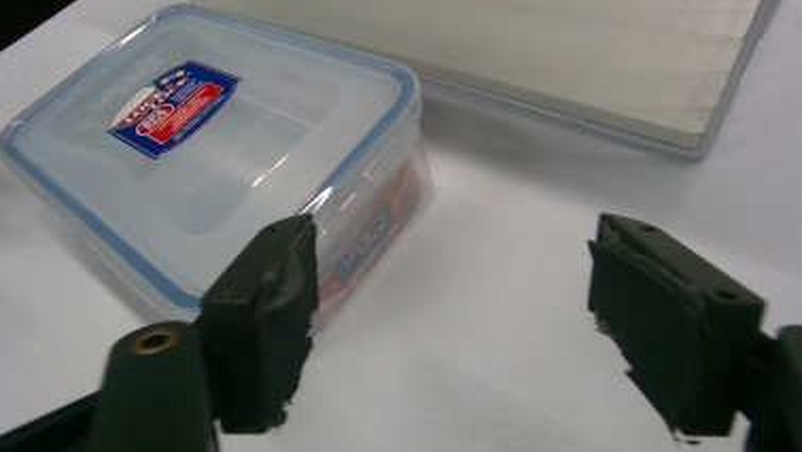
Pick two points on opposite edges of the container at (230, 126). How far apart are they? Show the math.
Physical size ≈ 12.7 cm
Edges: (119, 273), (338, 47)
Size in pixels = sqrt((338 - 119)^2 + (273 - 47)^2) = 315 px
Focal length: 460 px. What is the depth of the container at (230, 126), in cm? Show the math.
Distance = focal length * physical size / size in pixels = 460 * 12.7 / 315 = 18.5 cm
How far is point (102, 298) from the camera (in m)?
0.24
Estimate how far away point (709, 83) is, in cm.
21.9
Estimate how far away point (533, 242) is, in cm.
21.0
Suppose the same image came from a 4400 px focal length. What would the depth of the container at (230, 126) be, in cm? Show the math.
Distance = focal length * physical size / size in pixels = 4400 * 12.7 / 315 = 177.4 cm
